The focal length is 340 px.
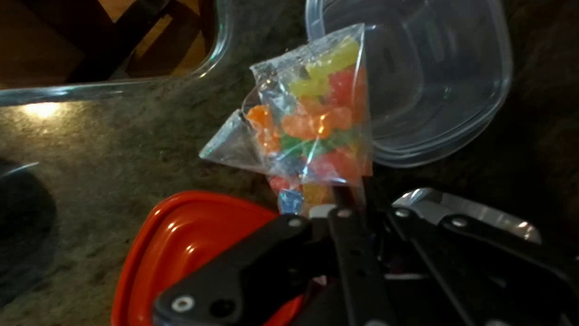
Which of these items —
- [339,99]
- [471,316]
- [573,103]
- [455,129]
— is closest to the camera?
[471,316]

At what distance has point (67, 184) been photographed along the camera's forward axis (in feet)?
0.914

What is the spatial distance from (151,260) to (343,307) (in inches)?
9.89

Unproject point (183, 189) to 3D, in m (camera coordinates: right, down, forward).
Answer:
(-0.093, 0.023, 0.301)

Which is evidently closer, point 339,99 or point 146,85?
point 339,99

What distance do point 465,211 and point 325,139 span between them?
15.5 centimetres

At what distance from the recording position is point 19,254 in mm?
272

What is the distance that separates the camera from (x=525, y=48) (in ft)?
1.272

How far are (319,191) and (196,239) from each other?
0.172 metres

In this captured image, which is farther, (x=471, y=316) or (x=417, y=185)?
(x=417, y=185)

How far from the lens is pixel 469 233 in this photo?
11.4 centimetres

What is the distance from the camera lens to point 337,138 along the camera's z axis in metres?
0.162

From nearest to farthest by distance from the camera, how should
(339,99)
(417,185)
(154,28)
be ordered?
(339,99) → (417,185) → (154,28)

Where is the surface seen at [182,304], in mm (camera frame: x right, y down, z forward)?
(-26, 35, 84)

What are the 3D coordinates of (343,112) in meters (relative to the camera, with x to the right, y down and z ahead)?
(0.025, -0.024, 0.162)

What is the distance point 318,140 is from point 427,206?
16.7 centimetres

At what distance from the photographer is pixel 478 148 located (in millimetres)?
378

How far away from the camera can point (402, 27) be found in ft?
1.116

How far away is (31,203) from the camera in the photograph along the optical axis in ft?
0.895

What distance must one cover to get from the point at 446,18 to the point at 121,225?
13.33 inches

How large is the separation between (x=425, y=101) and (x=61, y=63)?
1041mm

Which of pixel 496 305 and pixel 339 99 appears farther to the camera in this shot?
pixel 339 99

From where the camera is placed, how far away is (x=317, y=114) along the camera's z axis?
0.535 feet
